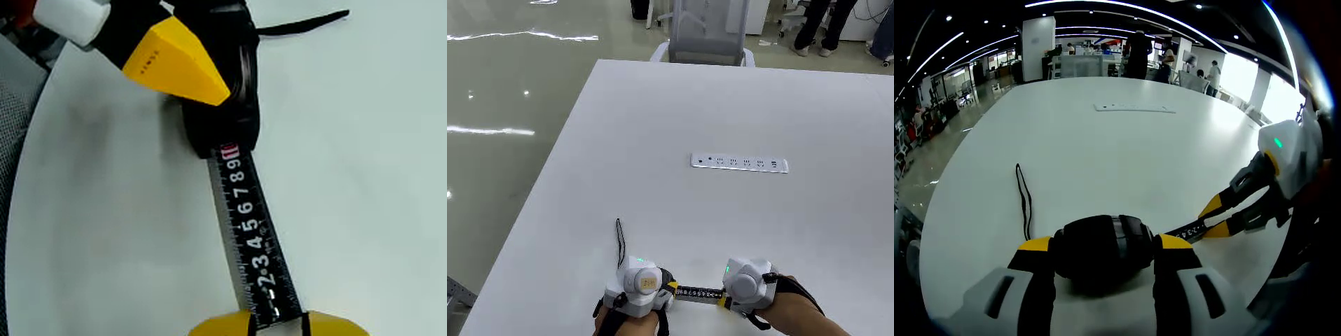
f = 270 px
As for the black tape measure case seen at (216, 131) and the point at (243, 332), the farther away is the black tape measure case seen at (216, 131).
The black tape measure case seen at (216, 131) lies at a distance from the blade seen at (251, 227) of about 5.8 cm.
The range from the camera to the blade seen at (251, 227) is 13.8 cm.
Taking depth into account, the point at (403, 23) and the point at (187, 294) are 37.8 cm apart.
